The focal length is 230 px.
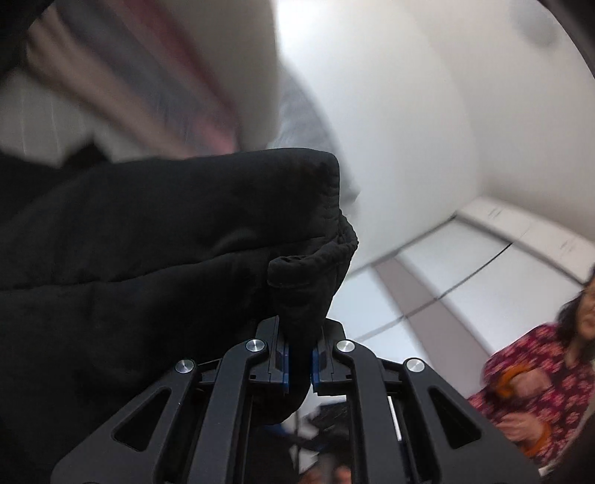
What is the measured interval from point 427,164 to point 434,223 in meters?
0.629

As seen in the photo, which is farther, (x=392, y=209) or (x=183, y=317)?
(x=392, y=209)

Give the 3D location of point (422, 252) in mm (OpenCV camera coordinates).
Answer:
(1148, 70, 1818)

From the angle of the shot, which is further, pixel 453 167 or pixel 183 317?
pixel 453 167

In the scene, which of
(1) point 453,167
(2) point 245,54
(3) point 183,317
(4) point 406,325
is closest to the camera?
(3) point 183,317

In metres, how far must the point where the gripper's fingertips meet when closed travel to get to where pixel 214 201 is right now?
0.080

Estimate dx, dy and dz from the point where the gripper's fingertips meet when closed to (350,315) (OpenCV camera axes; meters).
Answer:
(0.435, 0.505, 1.534)

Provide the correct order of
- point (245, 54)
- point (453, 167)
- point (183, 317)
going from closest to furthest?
1. point (183, 317)
2. point (245, 54)
3. point (453, 167)

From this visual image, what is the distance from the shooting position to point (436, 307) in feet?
4.057

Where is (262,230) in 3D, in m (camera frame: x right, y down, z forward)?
(-0.020, -0.009, 0.141)

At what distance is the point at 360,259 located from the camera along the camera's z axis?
2178 mm

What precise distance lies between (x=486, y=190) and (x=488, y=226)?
860mm

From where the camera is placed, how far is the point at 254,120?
2.144ft

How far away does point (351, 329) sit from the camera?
5.018 ft

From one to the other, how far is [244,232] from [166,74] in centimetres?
49.2

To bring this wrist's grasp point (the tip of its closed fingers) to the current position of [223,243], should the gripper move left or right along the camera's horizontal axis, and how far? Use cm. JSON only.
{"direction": "left", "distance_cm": 4.3}

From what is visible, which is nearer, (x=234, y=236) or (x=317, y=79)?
(x=234, y=236)

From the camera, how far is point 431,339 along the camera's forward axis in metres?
1.057

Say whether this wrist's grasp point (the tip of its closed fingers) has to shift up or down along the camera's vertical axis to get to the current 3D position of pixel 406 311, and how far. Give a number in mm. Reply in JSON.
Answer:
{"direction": "down", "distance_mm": 412}

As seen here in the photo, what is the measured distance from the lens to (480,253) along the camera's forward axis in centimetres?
133.7

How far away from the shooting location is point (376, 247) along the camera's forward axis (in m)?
2.139

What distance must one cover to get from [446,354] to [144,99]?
1.560 m

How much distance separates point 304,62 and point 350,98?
1.729 feet

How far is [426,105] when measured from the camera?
1.618 m

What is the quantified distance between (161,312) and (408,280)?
1.836 m

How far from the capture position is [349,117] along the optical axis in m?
1.715

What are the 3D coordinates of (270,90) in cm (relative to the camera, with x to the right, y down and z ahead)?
(-7.2, -46.2, 56.8)
